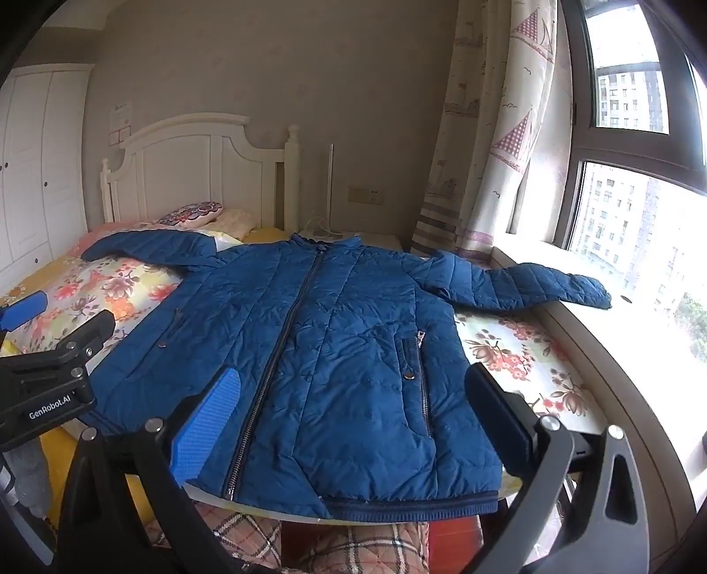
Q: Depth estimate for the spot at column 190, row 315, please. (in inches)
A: That's 15.8 inches.
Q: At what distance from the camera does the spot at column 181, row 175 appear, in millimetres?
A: About 1283 millimetres.
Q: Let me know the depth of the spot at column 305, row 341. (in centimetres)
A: Its depth is about 36.4 centimetres.
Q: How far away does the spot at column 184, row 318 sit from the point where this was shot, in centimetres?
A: Roughly 39.2 centimetres from the viewpoint.
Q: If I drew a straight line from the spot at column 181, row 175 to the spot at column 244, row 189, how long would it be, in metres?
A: The distance is about 0.445 metres.
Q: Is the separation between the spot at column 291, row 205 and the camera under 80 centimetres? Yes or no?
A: no
